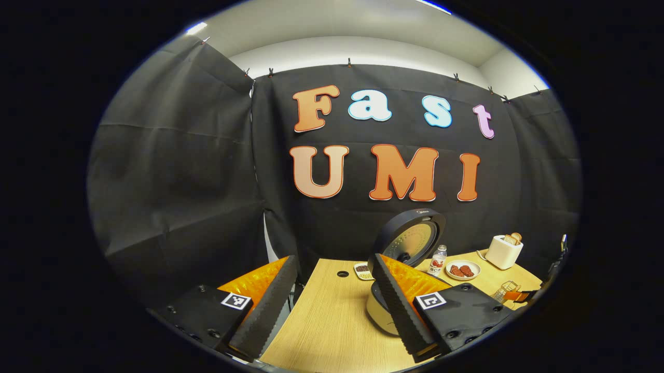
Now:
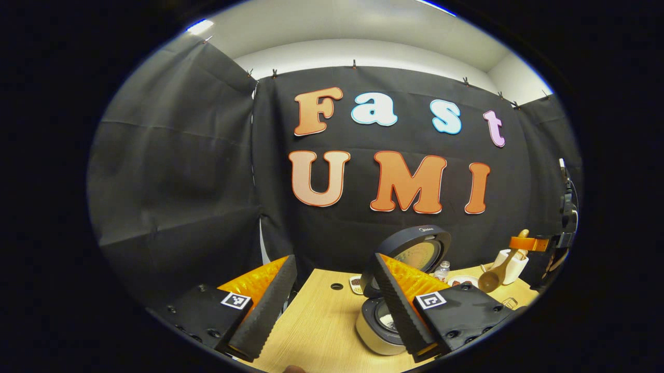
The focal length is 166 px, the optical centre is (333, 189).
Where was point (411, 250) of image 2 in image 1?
[410, 231]
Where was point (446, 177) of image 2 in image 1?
[438, 167]
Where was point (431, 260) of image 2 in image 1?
[429, 242]
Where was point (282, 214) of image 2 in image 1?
[285, 207]
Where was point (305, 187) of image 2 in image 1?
[307, 180]
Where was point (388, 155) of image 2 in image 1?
[384, 148]
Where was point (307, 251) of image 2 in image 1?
[311, 242]
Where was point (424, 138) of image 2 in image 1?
[417, 132]
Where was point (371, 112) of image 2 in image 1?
[367, 108]
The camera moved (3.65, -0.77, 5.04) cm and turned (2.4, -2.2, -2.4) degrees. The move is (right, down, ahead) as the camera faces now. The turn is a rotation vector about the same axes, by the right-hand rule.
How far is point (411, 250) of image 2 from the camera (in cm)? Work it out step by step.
Match in image 1: (410, 231)
Lens distortion: too large to triangulate
Depth ~ 31.4 cm
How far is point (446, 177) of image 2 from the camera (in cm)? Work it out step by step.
Match in image 1: (438, 167)
Lens distortion: too large to triangulate
Depth ~ 65.0 cm
